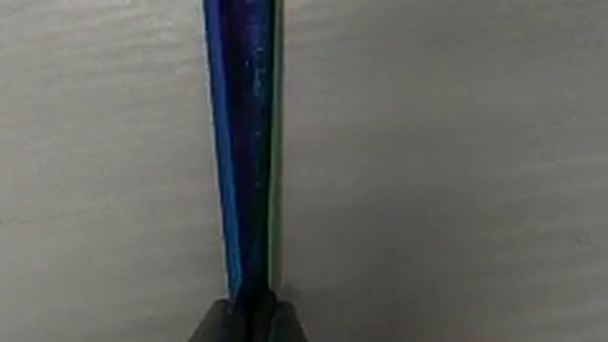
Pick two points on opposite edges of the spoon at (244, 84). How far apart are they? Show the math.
Real size ≈ 1.0 cm
Endpoints: (211, 84), (282, 84)
Size in the image = 282 - 211 = 71 px
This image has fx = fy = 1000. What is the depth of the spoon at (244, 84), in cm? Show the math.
Distance from the camera = focal length * real size / size in the image = 1000 * 1.0 / 71 = 14.1 cm
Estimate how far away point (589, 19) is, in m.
0.138
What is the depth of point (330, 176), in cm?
14.6
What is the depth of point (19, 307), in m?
0.155
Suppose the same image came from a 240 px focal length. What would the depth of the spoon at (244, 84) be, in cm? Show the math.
Distance from the camera = focal length * real size / size in the image = 240 * 1.0 / 71 = 3.4 cm
